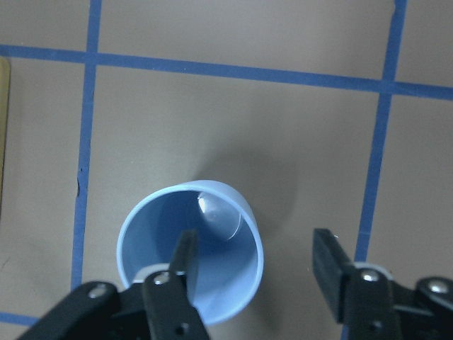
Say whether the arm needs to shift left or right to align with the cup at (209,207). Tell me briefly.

Compared with the jaws, the cup at (209,207) is off to the left.

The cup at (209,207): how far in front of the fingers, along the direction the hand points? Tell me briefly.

The axial distance from the jaws to the cup at (209,207) is 0.122 meters.

